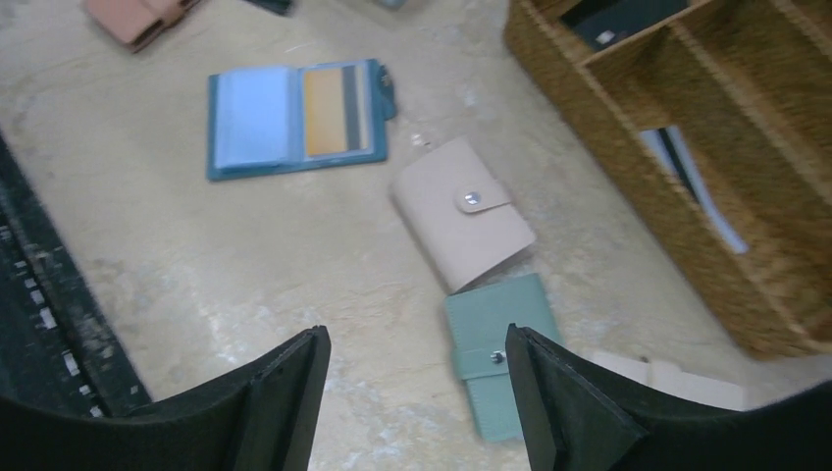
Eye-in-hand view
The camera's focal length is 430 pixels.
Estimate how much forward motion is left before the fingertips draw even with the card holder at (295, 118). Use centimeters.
27.6 centimeters

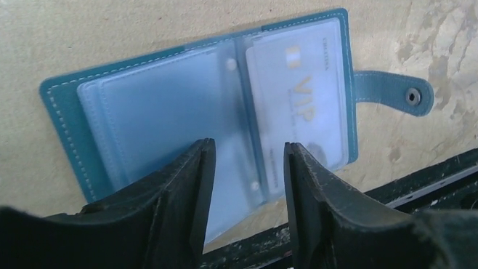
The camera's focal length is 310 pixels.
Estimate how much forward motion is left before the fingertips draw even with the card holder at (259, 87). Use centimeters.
3.0 centimeters

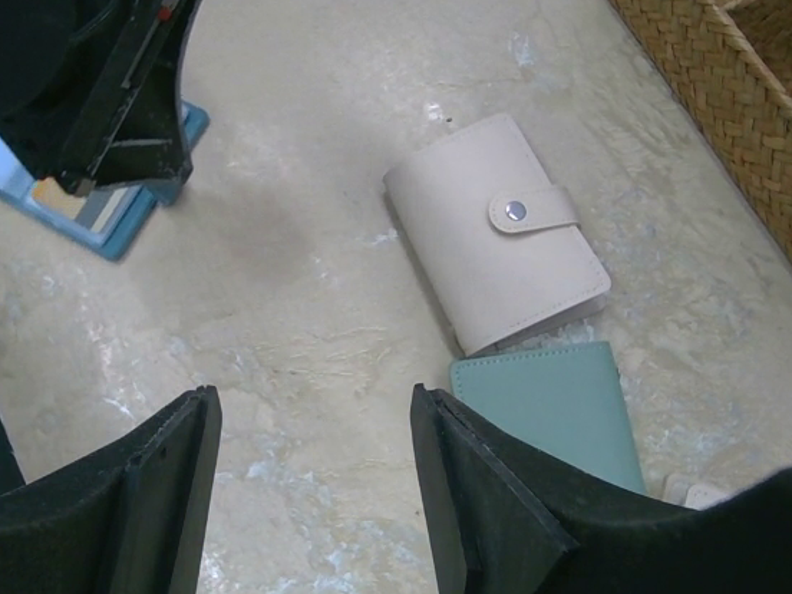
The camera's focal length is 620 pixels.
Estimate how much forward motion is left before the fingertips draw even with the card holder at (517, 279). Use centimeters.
12.7 centimeters

